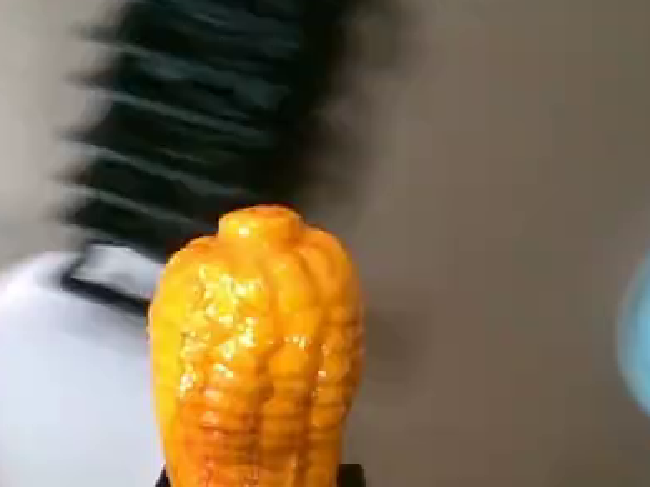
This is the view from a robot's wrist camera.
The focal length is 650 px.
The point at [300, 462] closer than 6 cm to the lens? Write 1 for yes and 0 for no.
0

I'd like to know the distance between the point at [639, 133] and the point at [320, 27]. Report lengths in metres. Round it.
That's roughly 0.19 m.

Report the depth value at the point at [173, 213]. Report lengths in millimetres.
Roughly 368 mm from the viewpoint.

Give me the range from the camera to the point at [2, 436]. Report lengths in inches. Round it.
Its depth is about 13 in.

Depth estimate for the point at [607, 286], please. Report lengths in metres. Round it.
0.40 m or so.

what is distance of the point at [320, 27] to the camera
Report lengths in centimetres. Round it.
Maybe 36 cm.

